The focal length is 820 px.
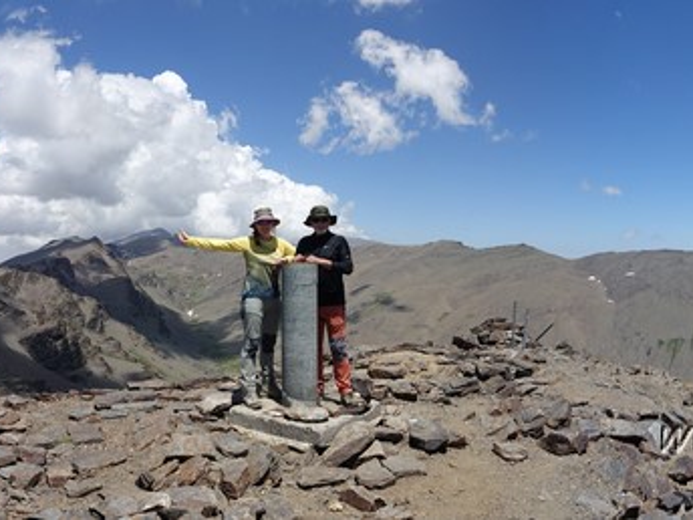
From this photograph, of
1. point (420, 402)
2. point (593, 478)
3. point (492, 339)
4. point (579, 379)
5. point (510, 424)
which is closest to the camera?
point (593, 478)

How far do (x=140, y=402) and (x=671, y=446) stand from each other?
926 cm

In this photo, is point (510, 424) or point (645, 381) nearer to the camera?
point (510, 424)

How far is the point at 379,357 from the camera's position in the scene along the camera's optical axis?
20539mm

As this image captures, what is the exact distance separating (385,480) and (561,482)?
7.76ft

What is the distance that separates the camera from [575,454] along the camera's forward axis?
12072 mm

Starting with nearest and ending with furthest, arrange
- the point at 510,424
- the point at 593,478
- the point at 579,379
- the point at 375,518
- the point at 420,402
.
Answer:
1. the point at 375,518
2. the point at 593,478
3. the point at 510,424
4. the point at 420,402
5. the point at 579,379

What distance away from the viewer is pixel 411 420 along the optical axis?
12447mm

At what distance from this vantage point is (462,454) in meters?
11.8

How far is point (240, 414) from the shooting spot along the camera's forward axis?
40.5ft

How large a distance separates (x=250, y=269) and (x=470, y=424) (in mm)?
4581

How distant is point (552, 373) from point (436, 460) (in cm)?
903

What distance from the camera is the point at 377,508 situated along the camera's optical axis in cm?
952

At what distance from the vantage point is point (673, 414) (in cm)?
1581

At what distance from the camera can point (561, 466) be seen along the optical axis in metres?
11.4

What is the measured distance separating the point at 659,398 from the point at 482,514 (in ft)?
37.6

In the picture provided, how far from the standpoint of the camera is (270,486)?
33.4 ft

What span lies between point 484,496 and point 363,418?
2421mm

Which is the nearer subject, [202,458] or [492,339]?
[202,458]

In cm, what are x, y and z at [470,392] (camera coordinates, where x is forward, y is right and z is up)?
(1659, 248, -265)

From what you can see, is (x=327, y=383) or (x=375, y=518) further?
(x=327, y=383)

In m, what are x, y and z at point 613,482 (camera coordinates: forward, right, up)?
(11.05, 3.54, -2.97)

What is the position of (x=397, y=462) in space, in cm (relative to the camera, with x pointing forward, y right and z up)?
(1080, 67, -265)
